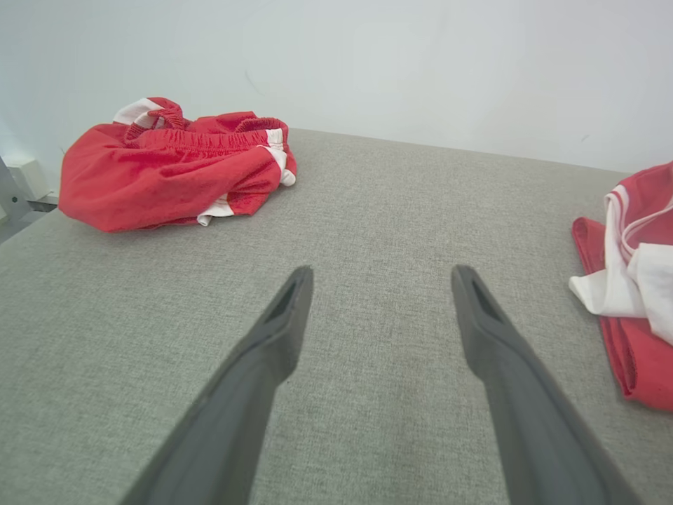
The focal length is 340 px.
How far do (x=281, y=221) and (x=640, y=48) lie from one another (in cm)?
59.1

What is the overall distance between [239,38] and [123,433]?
1.976 ft

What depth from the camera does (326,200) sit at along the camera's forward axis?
0.974 feet

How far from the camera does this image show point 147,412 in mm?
170

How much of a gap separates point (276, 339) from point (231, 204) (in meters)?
0.210

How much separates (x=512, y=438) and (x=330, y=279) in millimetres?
168

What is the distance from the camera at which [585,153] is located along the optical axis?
0.539m

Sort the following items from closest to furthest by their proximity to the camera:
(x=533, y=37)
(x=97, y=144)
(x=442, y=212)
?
(x=442, y=212)
(x=97, y=144)
(x=533, y=37)

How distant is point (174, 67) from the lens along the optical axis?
62.8cm

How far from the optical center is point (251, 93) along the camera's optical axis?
0.621 metres

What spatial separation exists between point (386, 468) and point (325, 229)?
0.546ft

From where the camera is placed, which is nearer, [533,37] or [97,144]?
[97,144]

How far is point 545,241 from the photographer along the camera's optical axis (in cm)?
24.6

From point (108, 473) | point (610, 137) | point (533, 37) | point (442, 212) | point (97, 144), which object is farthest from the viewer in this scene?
point (610, 137)

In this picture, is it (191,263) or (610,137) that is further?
(610,137)

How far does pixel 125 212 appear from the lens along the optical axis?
24.0 centimetres

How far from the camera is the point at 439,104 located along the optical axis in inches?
21.91

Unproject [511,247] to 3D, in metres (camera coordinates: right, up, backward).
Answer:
(0.131, 0.004, -0.241)

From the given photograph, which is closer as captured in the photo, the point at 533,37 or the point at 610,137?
the point at 533,37

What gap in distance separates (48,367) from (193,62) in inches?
22.88

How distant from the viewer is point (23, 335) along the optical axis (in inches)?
8.10

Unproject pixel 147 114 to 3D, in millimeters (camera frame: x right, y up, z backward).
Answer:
(-178, 131, -344)

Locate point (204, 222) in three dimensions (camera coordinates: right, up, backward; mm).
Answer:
(-98, 22, -266)
